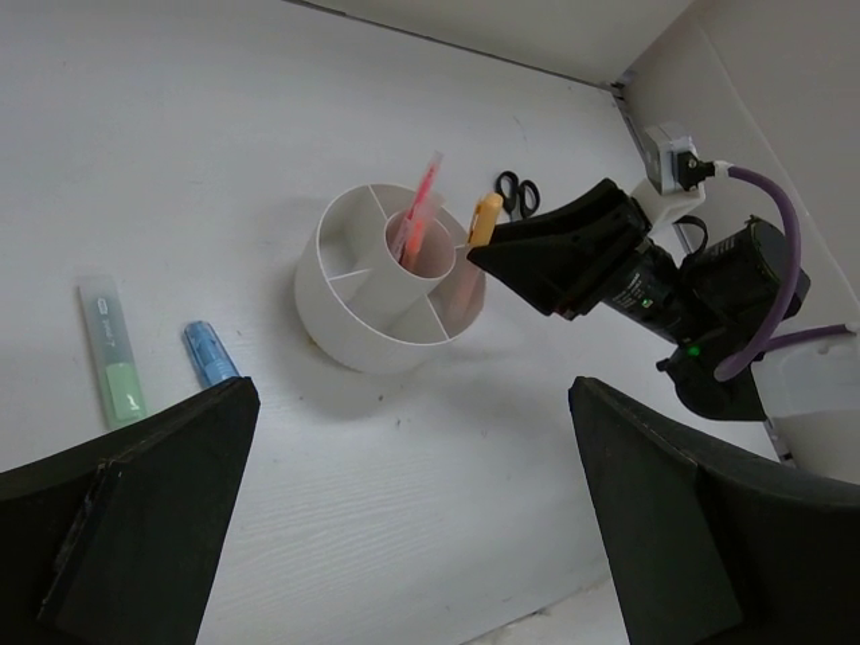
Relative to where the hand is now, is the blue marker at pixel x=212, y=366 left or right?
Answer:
Left
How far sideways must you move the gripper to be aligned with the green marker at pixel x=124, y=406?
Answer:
20.2 cm left
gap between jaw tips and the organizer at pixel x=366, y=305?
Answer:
28.8 cm
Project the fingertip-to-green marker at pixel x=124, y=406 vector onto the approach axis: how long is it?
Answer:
10.0 cm
